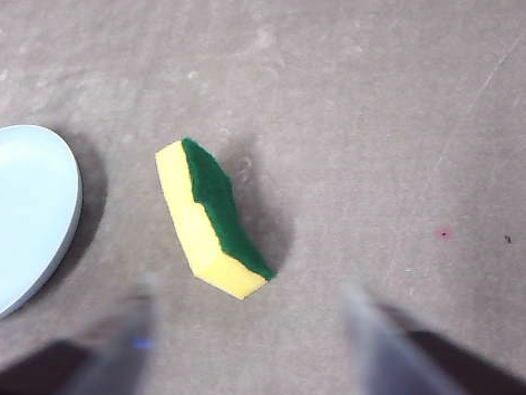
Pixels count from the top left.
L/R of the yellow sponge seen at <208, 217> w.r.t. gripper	left
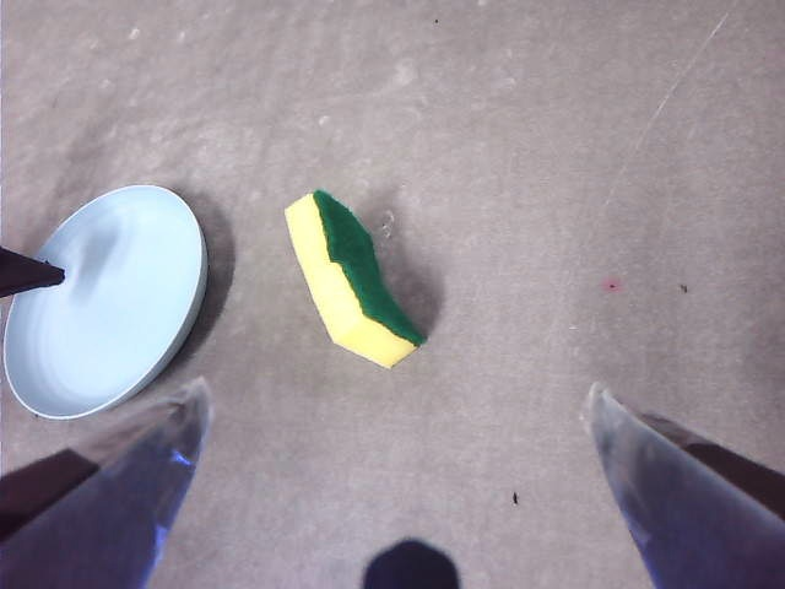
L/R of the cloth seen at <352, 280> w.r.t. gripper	left
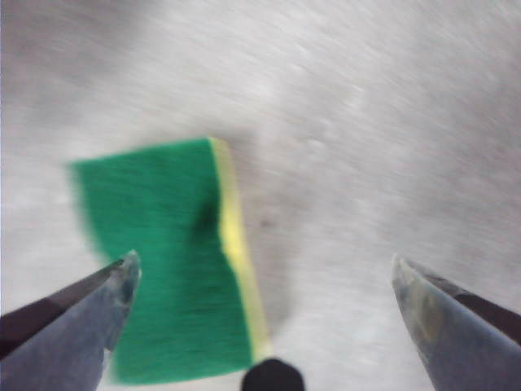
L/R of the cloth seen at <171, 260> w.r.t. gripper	left
